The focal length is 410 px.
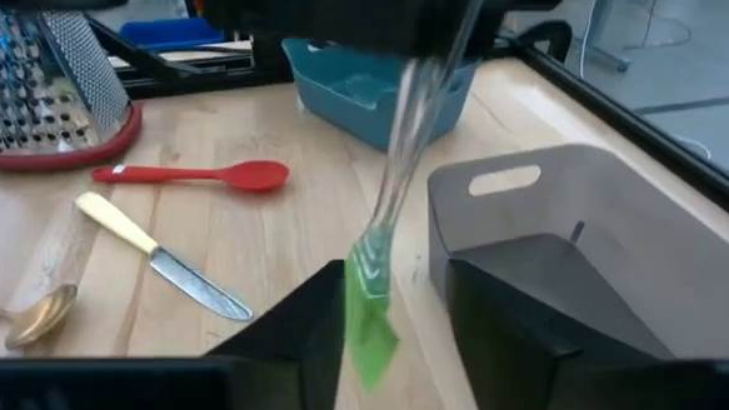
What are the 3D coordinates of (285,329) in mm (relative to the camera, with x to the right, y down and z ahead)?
(-13, 20, 66)

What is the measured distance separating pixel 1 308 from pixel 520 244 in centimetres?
39.0

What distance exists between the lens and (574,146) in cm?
29.3

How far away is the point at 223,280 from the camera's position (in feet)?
0.994

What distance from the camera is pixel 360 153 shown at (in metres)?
0.430

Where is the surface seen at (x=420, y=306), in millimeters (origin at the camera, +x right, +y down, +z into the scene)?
(39, 72, 286)

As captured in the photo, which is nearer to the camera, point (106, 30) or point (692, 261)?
point (692, 261)

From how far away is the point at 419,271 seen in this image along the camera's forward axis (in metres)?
0.310

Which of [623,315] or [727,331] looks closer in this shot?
[727,331]

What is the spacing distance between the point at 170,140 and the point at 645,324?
1.539 feet

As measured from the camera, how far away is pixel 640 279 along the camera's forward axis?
0.885 ft

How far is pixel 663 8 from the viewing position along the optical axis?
134.32 inches

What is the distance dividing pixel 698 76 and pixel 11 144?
130.31 inches

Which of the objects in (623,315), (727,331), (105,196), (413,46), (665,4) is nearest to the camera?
(413,46)

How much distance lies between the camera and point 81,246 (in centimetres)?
32.9

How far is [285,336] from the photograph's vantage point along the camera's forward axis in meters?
0.064

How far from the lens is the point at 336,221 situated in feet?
1.153

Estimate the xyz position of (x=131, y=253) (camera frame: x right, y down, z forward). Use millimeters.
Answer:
(-189, 39, 324)

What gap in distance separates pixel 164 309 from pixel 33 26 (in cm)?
27.4

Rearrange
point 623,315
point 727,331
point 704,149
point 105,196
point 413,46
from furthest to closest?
point 704,149, point 105,196, point 623,315, point 727,331, point 413,46

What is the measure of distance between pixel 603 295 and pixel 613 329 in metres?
0.027

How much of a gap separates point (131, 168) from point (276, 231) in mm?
174
